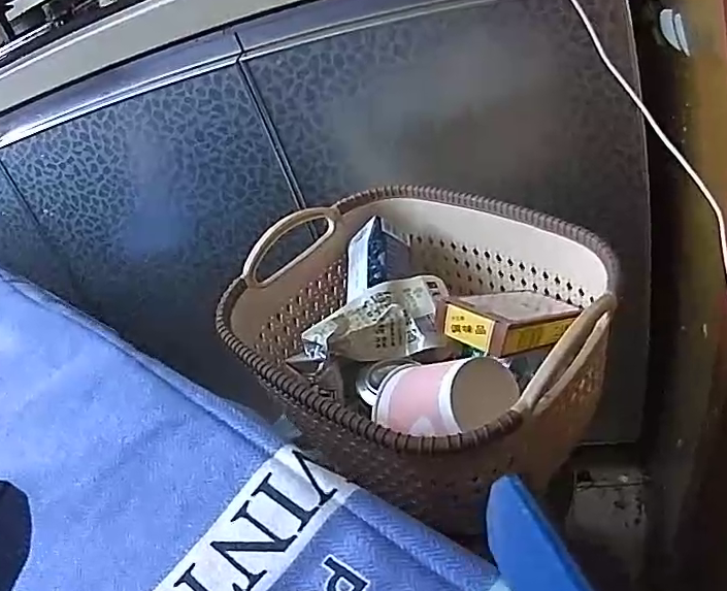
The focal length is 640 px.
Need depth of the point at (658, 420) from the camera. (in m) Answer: 0.747 m
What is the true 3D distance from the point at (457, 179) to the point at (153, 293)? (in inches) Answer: 16.9 in
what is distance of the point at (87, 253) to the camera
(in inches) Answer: 30.7 in
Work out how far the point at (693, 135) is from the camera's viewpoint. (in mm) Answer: 455 mm
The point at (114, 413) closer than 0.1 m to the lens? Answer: nope
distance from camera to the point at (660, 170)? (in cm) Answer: 57.6 cm
